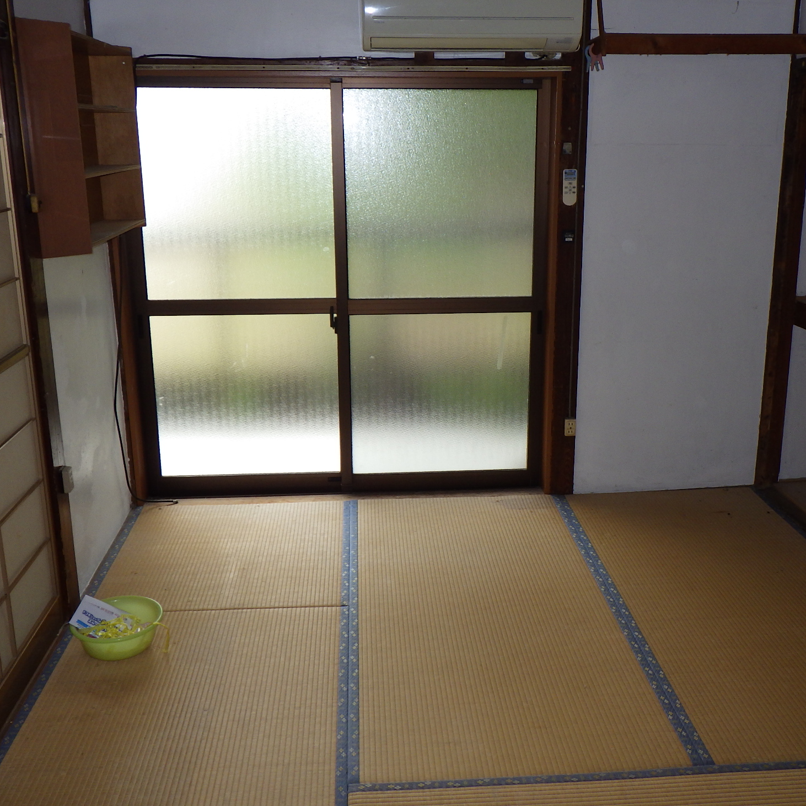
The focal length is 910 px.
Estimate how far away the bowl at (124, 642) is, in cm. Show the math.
Opposite edges: (69, 625), (165, 625)
Physical span: about 28.8 cm
Apparent span = 165 - 69 = 96 px
Distance from the camera = focal length * physical span / apparent span = 910 * 28.8 / 96 = 273.0 cm
